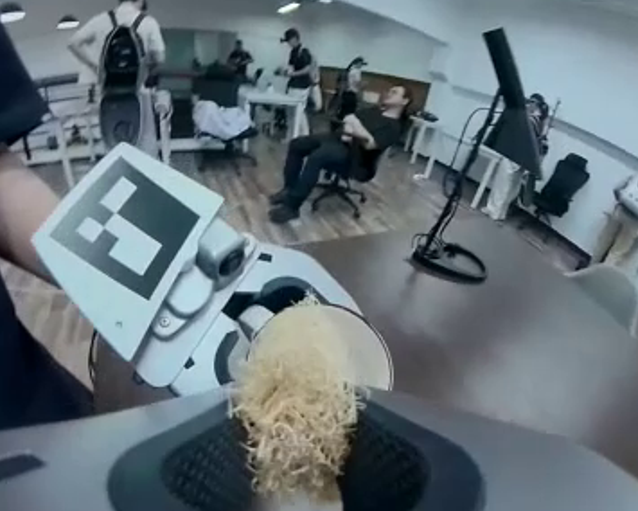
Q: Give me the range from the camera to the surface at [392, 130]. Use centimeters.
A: 195.1 centimeters
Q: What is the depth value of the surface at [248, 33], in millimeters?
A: 4138 millimeters
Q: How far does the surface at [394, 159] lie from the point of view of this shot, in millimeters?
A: 4213 millimeters
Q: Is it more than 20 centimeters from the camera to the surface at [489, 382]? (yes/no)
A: yes
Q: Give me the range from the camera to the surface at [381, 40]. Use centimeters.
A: 418.6 centimeters
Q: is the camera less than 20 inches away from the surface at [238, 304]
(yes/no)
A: yes
